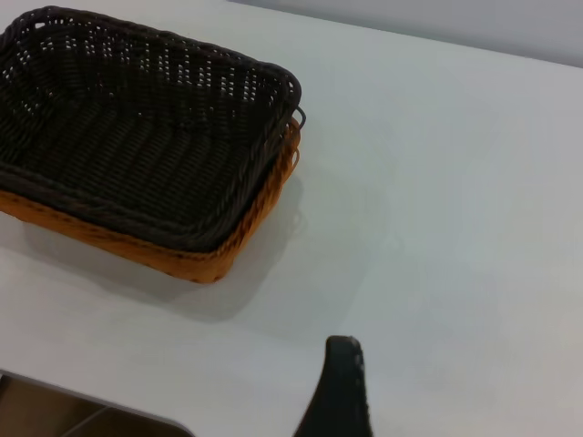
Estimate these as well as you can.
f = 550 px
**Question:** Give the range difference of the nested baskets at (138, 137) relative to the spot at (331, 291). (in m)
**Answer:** Around 0.095 m

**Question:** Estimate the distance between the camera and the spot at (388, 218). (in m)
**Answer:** Around 0.584 m

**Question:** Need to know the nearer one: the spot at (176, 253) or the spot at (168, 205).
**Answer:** The spot at (176, 253)

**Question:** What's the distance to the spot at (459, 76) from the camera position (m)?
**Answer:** Around 0.707 m

